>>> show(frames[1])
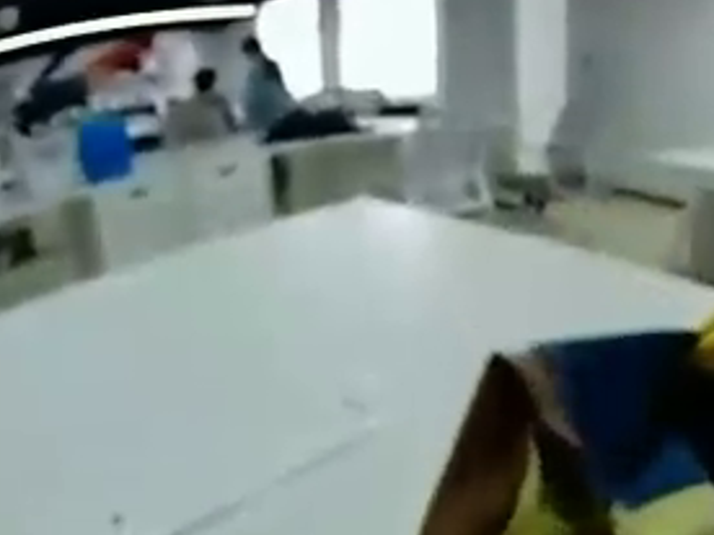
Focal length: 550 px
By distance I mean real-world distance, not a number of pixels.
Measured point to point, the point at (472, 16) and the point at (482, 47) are 1.0 feet apart.
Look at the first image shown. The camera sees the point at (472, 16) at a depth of 13.2 feet.
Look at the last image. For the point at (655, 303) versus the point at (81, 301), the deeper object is the point at (81, 301).
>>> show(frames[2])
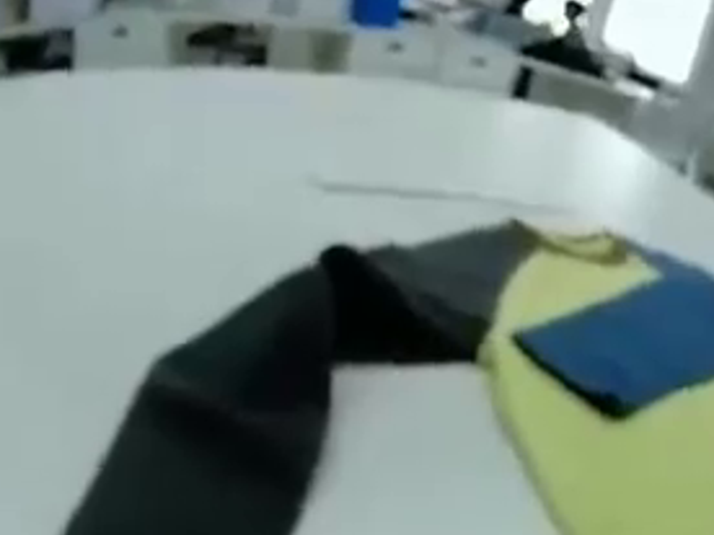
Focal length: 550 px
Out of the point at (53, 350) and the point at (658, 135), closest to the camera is the point at (53, 350).
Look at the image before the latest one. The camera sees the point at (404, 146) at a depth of 8.4 feet.
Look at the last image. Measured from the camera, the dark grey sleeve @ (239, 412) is 0.8 feet away.
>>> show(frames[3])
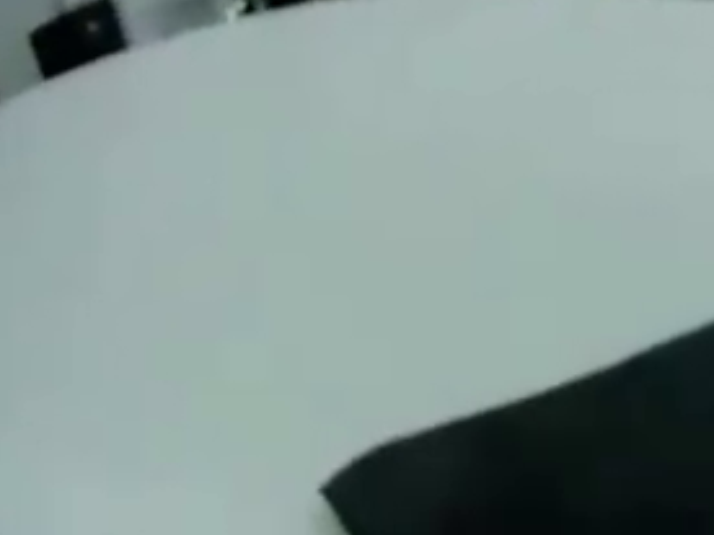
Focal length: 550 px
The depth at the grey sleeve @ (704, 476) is 0.4 feet.
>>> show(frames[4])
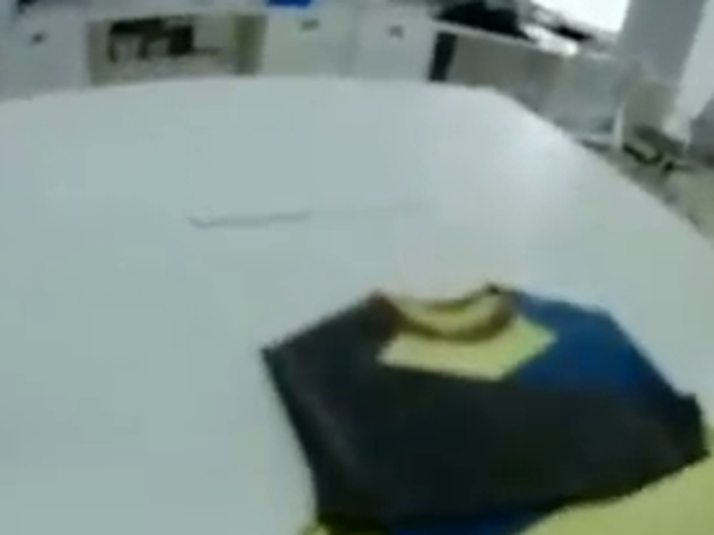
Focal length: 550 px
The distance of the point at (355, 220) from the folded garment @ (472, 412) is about 1.0 feet.
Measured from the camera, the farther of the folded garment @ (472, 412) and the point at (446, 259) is the point at (446, 259).
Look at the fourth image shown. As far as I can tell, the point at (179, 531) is 0.9 feet from the camera.
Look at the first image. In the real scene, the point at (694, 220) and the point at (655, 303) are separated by 5.6 feet, point to point.
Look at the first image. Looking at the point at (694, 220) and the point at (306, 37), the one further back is the point at (306, 37).
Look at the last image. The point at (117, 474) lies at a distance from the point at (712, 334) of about 1.9 feet.
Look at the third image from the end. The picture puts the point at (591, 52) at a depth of 8.4 feet.
